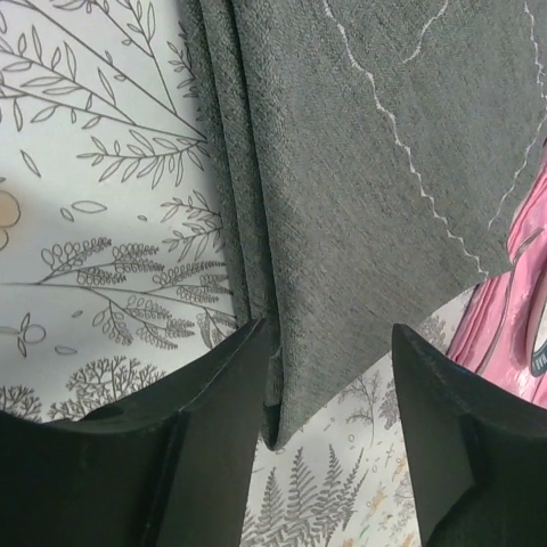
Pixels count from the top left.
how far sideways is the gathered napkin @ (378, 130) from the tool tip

21 mm right

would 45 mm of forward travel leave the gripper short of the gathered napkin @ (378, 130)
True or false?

true

